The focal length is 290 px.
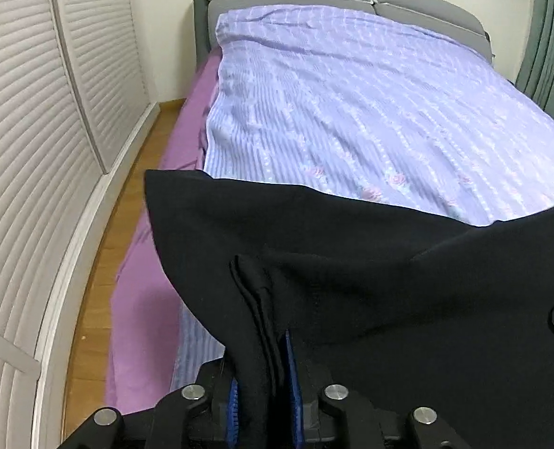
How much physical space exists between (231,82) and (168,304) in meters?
0.494

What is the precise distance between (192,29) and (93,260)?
1.562m

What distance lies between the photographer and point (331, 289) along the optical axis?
0.142m

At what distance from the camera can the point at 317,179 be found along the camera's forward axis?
299 mm

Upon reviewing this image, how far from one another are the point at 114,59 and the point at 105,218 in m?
0.900

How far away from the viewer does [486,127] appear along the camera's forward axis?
47.5cm

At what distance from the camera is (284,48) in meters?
0.841

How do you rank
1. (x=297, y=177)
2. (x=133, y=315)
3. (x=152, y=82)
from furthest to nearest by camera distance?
1. (x=152, y=82)
2. (x=297, y=177)
3. (x=133, y=315)

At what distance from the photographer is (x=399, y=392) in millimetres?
120

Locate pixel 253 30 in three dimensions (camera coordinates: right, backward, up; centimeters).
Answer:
(-8.3, -95.3, 76.5)

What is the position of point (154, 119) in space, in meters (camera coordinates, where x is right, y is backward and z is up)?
(-0.835, -1.822, 0.760)

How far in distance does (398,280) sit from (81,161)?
1237 millimetres

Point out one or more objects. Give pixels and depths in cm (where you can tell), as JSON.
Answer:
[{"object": "purple sheet", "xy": [192, 99]}, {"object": "black pants", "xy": [386, 302], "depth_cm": 14.3}, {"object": "wood floor", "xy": [116, 236], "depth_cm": 109.1}, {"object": "bedspread", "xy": [362, 108], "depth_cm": 44.9}]

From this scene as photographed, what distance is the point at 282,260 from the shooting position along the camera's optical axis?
140mm

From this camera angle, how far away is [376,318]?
0.142 metres

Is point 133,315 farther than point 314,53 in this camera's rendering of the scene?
No

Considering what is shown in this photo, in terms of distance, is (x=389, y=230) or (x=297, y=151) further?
(x=297, y=151)

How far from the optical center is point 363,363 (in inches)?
5.14
